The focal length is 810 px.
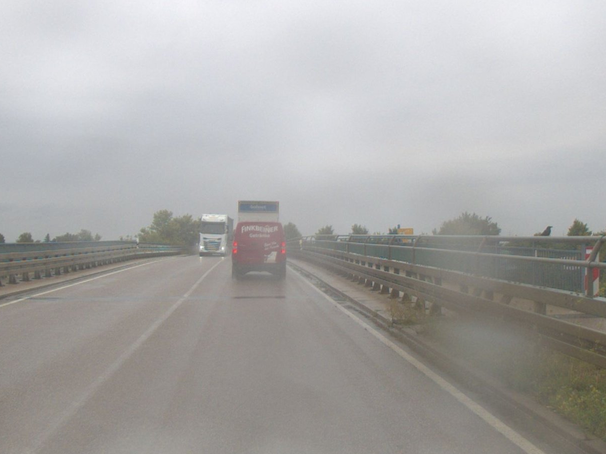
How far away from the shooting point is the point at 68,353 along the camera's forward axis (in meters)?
10.1

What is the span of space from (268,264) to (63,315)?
39.1 feet

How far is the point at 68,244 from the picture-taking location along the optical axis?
108ft

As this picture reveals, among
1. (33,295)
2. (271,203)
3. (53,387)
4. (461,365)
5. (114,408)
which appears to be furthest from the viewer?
(271,203)

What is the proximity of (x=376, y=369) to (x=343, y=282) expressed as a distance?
15.1 metres

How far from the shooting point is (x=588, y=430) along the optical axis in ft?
44.3

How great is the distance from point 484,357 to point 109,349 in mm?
4688

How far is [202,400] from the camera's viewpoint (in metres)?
7.26

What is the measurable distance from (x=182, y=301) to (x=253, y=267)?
26.9 feet

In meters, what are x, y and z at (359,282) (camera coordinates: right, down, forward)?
(1.70, 1.58, 24.29)

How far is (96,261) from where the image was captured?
112ft

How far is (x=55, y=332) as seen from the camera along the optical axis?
12160 mm

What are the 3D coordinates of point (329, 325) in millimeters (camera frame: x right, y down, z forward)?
(435, 1545, 13341)

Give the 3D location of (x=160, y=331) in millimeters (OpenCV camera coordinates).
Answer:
(-2190, 1541, 12411)

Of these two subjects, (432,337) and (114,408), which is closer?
(114,408)

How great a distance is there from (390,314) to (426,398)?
5931mm

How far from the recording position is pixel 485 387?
8.26m

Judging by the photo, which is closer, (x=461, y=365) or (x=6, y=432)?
(x=6, y=432)

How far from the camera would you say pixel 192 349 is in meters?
10.5

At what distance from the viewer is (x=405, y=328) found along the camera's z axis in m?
12.8

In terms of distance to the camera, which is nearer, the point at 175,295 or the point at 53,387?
the point at 53,387

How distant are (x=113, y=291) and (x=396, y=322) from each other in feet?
31.9

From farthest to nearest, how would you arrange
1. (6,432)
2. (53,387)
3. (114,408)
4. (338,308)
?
(338,308) → (53,387) → (114,408) → (6,432)
